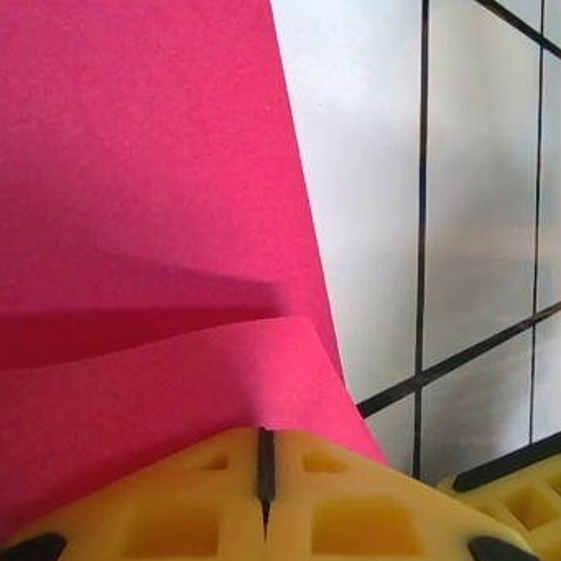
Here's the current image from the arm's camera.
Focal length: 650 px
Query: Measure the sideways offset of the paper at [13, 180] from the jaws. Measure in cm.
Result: My estimate is 2.7 cm to the left.
